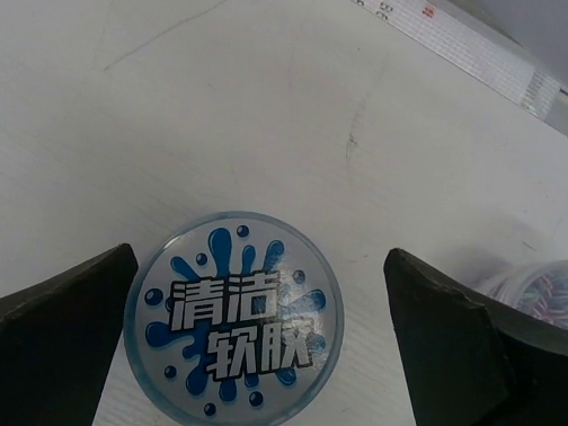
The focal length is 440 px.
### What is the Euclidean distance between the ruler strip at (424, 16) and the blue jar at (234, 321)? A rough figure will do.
Approx. 8 inches.

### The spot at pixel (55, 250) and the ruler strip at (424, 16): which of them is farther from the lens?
The ruler strip at (424, 16).

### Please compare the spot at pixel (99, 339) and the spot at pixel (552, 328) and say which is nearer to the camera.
The spot at pixel (552, 328).

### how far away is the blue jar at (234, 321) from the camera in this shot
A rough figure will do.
Approx. 5 inches.

